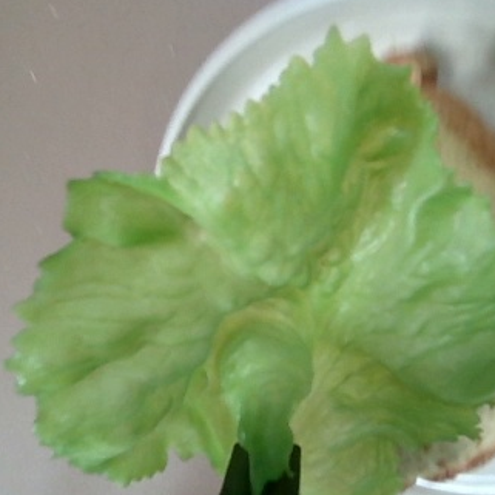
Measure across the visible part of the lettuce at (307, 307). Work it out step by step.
Actual span ≈ 12.3 cm
Opposite edges: (57, 453), (486, 204)
Apparent span = √((486 - 57)² + (453 - 204)²) = 496 px
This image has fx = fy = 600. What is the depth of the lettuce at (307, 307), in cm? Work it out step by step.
Distance = focal length · actual span / apparent span = 600 · 12.3 / 496 = 14.9 cm
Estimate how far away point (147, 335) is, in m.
0.14
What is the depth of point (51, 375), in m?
0.14
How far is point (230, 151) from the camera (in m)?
0.14
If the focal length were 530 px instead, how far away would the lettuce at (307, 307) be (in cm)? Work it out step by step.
Distance = focal length · actual span / apparent span = 530 · 12.3 / 496 = 13.1 cm
